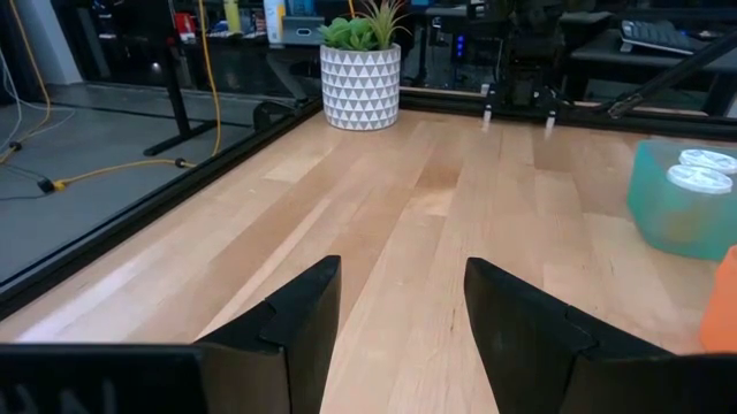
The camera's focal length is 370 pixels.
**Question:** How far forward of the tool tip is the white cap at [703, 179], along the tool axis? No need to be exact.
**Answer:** 0.21 m

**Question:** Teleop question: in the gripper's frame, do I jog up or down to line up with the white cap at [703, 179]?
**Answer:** down

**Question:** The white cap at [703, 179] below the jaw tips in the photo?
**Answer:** no

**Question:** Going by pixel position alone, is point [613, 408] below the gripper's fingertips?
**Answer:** yes

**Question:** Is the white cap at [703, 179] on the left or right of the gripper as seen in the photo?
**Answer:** right

